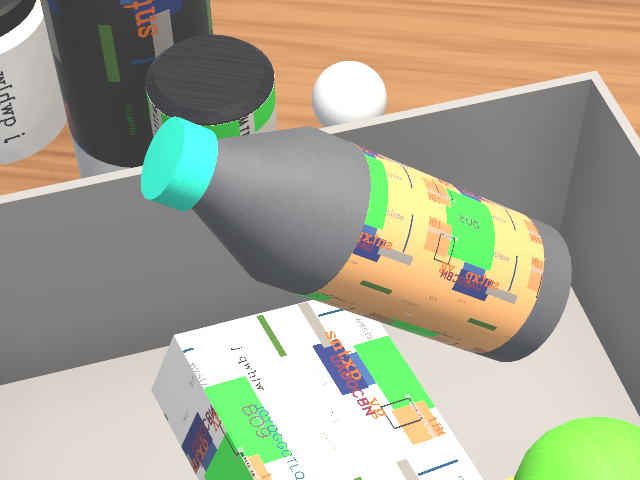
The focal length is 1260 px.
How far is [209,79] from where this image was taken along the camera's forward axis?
1.685ft

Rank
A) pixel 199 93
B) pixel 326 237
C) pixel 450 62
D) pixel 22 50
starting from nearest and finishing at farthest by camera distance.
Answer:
pixel 326 237, pixel 199 93, pixel 22 50, pixel 450 62

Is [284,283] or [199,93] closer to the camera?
[284,283]

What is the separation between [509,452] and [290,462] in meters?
0.147

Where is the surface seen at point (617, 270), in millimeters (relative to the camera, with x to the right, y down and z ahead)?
(129, 13, 550)

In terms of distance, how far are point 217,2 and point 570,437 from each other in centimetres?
41.5

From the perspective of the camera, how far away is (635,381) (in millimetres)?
558

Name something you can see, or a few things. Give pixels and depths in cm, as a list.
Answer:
- ball [348,94]: 65.0 cm

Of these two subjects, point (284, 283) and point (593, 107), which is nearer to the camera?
point (284, 283)

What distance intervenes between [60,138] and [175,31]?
0.149m

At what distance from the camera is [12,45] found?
612 millimetres

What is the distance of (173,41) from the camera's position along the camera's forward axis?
0.561m

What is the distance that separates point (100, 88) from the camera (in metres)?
0.574

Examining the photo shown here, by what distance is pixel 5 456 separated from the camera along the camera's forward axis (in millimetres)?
552

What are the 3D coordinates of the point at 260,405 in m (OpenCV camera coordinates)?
(-0.021, 0.059, 0.450)

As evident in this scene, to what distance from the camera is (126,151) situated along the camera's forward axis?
1.979 ft

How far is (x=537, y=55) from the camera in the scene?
28.35 inches

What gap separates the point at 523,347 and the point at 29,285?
206mm
